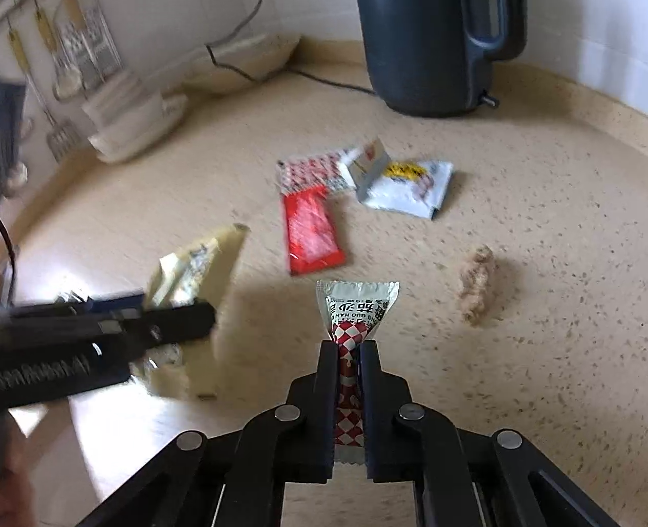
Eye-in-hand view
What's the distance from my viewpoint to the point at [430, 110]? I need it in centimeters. 28.3
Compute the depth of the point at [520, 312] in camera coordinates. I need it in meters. 0.146
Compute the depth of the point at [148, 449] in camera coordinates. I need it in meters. 0.137
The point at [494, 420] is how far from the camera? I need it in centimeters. 11.6
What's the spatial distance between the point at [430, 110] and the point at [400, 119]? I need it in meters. 0.035
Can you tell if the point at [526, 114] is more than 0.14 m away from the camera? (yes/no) yes
